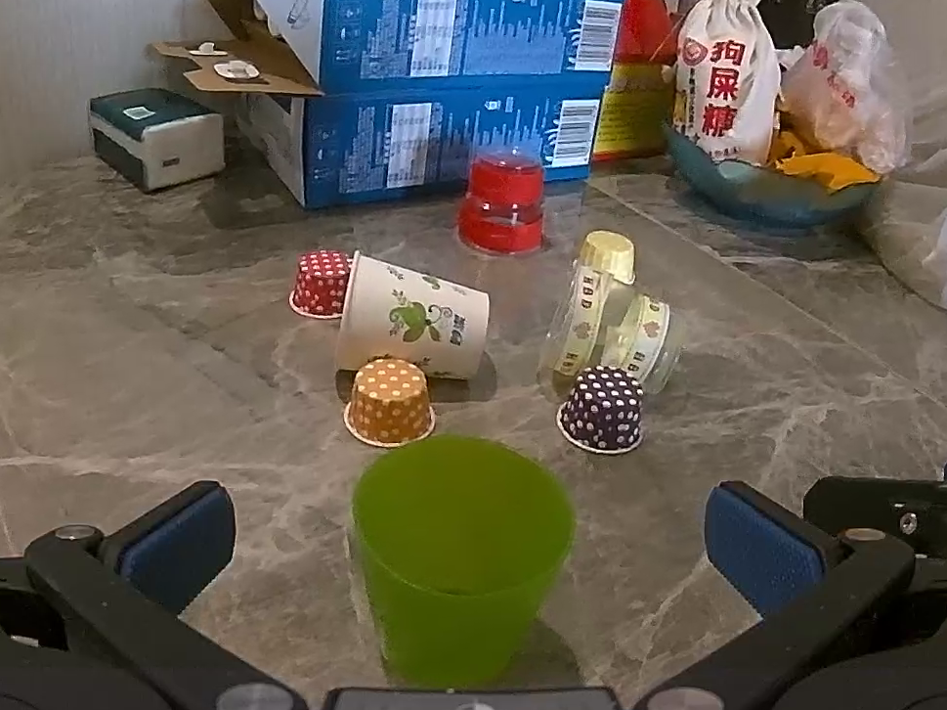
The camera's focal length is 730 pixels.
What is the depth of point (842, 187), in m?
0.590
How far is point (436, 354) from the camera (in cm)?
38.8
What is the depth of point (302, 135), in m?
0.554
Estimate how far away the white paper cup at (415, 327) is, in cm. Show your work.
True size ≈ 7.8 cm
Edge pixels: (342, 311), (485, 343)
Size in the image = √((485 - 342)² + (343 - 311)²) = 147 px
Depth = focal length · true size / size in the image = 730 · 7.8 / 147 = 38.7 cm
